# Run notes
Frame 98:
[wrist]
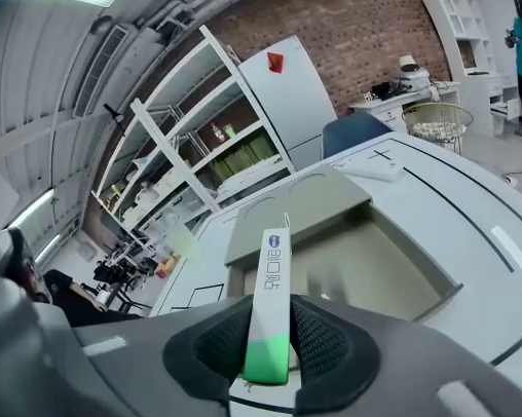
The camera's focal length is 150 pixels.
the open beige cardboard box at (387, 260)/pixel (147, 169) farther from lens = pixel (147, 169)
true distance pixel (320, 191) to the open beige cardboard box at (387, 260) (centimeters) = 15.1
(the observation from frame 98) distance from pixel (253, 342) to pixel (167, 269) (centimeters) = 272.5
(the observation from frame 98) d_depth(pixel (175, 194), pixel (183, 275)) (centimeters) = 137.2
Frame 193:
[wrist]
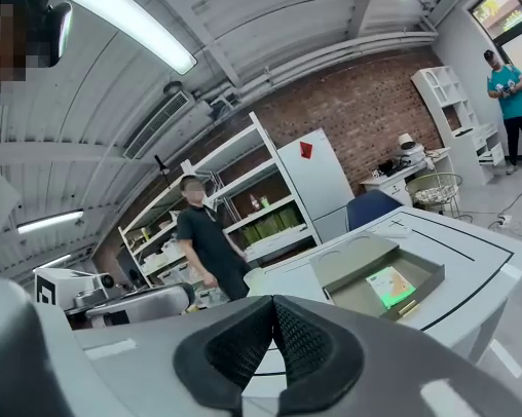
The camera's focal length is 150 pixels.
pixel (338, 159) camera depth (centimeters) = 201.4
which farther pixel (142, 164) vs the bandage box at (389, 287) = pixel (142, 164)
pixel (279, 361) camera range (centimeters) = 24.9
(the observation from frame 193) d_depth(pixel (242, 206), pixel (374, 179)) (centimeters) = 70.7
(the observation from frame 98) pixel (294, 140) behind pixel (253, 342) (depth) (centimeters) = 125.0
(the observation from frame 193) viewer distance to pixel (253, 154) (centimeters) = 223.8
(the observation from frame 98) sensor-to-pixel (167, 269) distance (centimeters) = 217.7
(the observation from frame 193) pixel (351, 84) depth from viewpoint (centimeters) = 178.0
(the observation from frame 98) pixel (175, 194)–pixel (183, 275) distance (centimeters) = 163.5
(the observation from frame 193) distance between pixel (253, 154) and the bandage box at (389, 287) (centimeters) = 224.3
